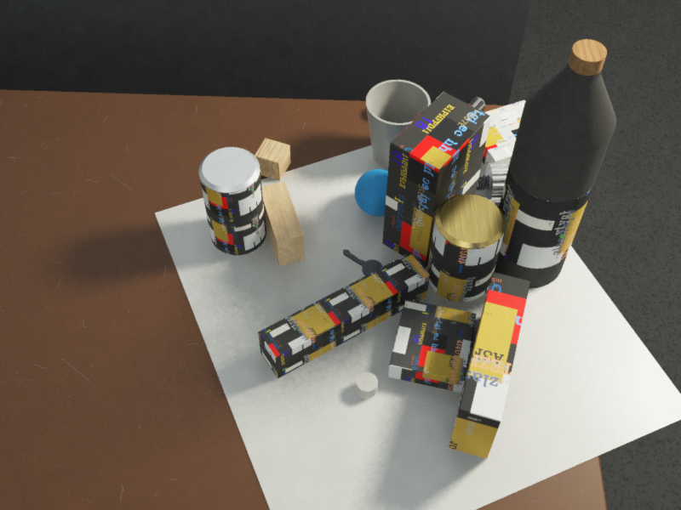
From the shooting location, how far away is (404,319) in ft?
3.00

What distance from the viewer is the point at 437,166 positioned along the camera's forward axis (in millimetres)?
851

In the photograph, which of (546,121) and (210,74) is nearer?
(546,121)

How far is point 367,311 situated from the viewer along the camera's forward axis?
90.6cm

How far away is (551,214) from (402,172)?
159 millimetres

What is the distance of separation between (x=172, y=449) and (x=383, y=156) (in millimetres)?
441

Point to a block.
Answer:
[283,224]

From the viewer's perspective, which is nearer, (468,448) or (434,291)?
(468,448)

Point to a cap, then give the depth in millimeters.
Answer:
[366,385], 880 millimeters

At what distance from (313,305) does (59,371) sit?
0.28 meters

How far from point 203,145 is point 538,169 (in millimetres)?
467

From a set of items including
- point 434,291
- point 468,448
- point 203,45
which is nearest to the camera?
point 468,448

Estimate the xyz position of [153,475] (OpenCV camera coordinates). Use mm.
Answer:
(-185, 218, 839)

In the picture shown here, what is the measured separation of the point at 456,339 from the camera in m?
0.90

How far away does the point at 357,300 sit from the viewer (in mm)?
907

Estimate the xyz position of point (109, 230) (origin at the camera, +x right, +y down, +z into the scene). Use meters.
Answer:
(-0.278, -0.029, 1.019)

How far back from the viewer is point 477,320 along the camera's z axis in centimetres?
94.7

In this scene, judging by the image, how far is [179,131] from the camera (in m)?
1.12

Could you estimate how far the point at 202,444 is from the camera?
858 millimetres
